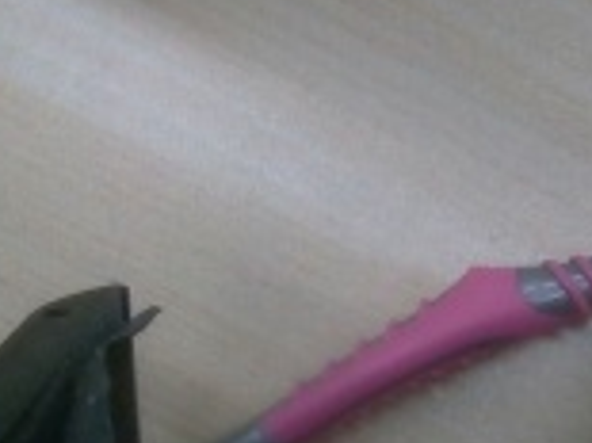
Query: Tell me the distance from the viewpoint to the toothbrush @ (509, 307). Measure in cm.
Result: 11.2 cm, roughly.
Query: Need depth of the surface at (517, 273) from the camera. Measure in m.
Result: Maybe 0.115 m.
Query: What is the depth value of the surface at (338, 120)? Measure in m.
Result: 0.127 m from the camera.
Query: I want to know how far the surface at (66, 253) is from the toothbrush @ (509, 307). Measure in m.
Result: Just about 0.065 m.
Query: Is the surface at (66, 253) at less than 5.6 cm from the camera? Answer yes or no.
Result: no
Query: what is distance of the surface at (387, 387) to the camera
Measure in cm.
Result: It's roughly 11.2 cm from the lens.
